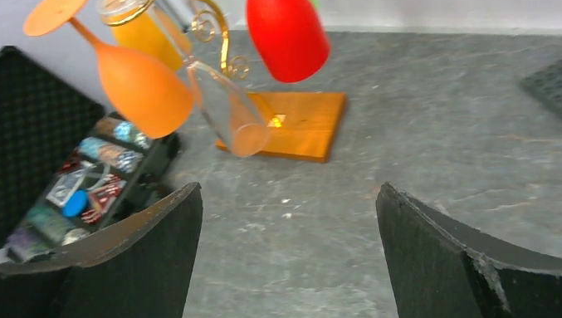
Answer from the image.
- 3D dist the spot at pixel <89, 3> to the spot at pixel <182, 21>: 0.234 meters
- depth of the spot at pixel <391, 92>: 0.555 meters
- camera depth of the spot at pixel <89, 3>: 0.796 meters
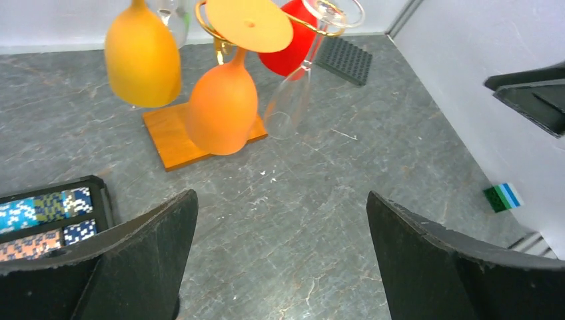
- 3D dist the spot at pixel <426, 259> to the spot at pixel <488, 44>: 0.876 meters
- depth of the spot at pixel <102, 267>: 0.070 meters
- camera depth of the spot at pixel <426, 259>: 0.086 meters
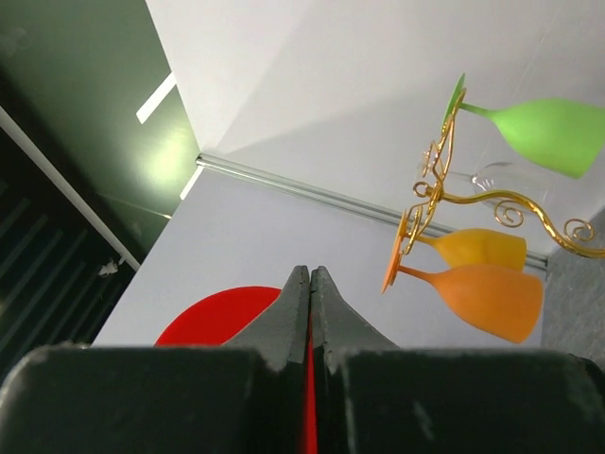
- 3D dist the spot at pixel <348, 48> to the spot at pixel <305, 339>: 0.705 meters
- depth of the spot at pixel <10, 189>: 1.875 meters
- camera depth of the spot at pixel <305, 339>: 0.085 meters
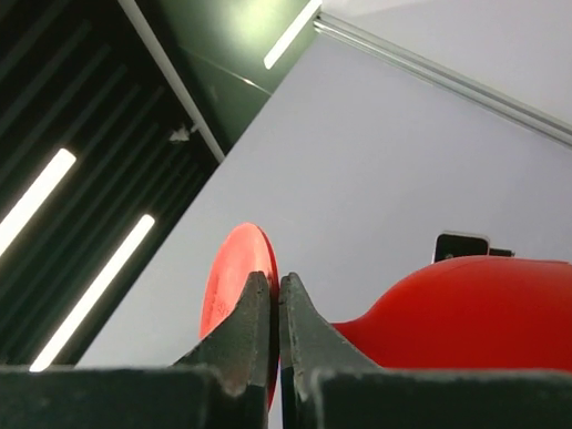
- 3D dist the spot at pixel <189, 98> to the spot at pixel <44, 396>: 2.621 meters
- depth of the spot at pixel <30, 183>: 2.060 meters
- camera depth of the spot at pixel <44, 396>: 0.033 meters
